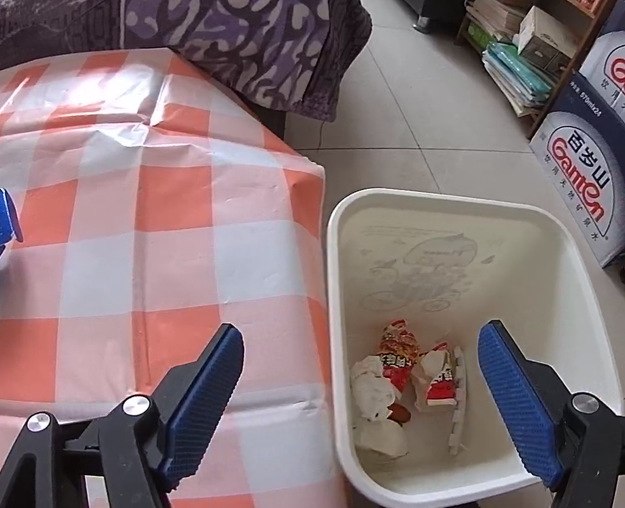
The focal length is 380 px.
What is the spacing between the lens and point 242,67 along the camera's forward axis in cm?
43.0

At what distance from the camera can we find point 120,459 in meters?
0.06

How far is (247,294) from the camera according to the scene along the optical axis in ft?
0.74

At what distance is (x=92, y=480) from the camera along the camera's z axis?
0.15m

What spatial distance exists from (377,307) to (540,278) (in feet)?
0.61

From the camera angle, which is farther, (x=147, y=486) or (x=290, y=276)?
(x=290, y=276)

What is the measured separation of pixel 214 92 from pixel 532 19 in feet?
2.62

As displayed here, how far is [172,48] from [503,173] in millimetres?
672

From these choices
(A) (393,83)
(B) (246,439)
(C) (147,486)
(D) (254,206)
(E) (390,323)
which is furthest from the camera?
(A) (393,83)

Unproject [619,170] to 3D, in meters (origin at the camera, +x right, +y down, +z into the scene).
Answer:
(0.579, -0.154, 0.525)

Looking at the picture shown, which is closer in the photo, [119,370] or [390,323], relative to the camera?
[119,370]

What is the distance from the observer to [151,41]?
388 mm

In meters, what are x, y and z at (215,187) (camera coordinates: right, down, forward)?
(-0.071, -0.048, 0.266)

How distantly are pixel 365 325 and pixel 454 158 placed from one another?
1.441 ft

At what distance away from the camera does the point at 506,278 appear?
0.35m

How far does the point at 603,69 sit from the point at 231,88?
27.76 inches

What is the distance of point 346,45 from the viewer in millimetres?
494

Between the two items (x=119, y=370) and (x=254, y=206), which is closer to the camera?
(x=119, y=370)

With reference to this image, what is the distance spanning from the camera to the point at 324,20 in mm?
424

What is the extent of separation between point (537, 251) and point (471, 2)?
98.3cm

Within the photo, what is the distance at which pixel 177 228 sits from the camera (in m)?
0.24

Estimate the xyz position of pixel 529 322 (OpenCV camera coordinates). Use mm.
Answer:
(214, 72, 326)

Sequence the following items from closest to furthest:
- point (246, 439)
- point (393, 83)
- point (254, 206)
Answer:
point (246, 439), point (254, 206), point (393, 83)
